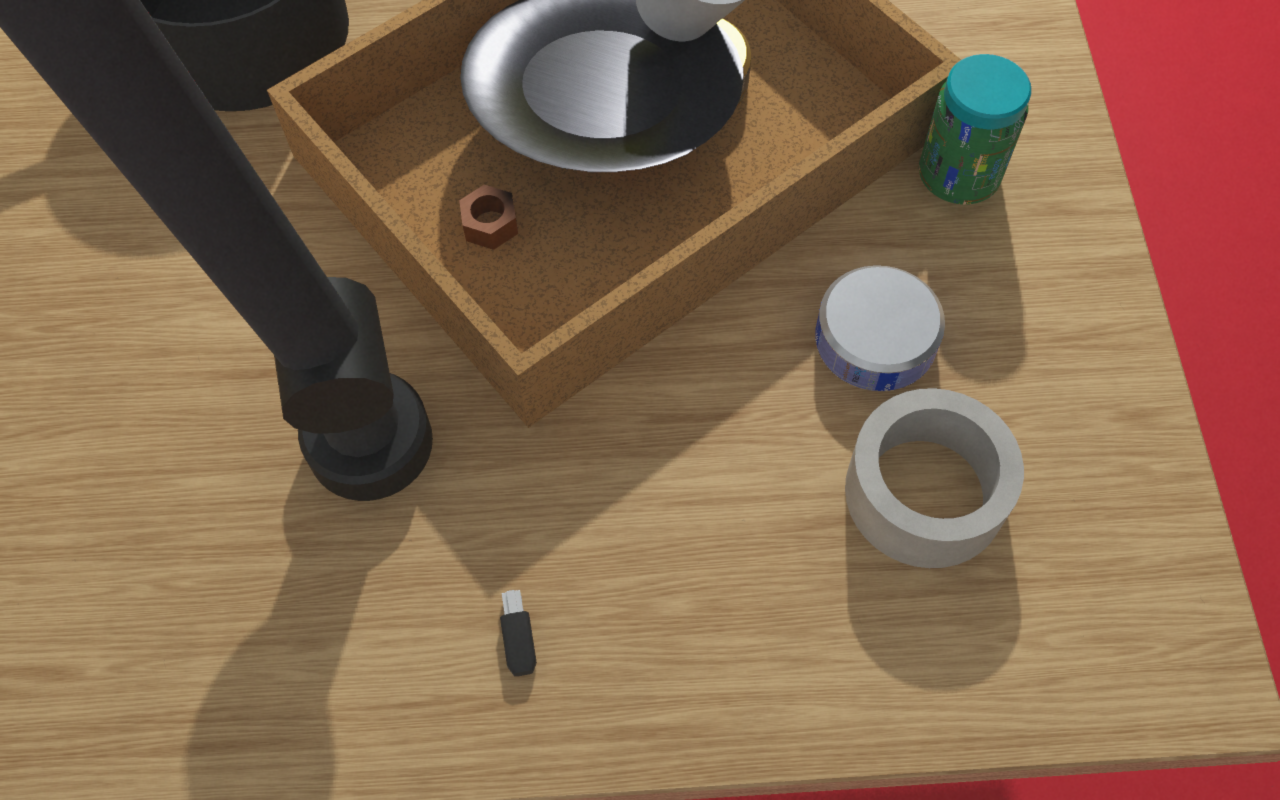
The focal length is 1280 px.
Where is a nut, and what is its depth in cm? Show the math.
Location: (485, 204)
Edges: (484, 185), (493, 249)
Size in the image = √((493 − 484)² + (249 − 185)²) = 65 px
True size ≈ 4.9 cm
Depth = focal length × true size / size in the image = 1280 × 4.9 / 65 = 96.5 cm
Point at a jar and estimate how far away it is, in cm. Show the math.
Location: (975, 128)
Edges: (950, 201), (999, 56)
Size in the image = √((999 − 950)² + (201 − 56)²) = 153 px
True size ≈ 10.9 cm
Depth = focal length × true size / size in the image = 1280 × 10.9 / 153 = 91.2 cm
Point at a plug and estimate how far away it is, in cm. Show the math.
Location: (517, 635)
Edges: (510, 590), (523, 674)
Size in the image = √((523 − 510)² + (674 − 590)²) = 85 px
True size ≈ 5.3 cm
Depth = focal length × true size / size in the image = 1280 × 5.3 / 85 = 79.8 cm
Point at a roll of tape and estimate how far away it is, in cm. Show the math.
Location: (953, 432)
Edges: (896, 559), (970, 397)
Size in the image = √((970 − 896)² + (559 − 397)²) = 178 px
True size ≈ 11.4 cm
Depth = focal length × true size / size in the image = 1280 × 11.4 / 178 = 82.0 cm
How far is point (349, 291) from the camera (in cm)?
74.8
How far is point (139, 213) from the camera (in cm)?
95.7
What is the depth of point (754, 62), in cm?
101.4
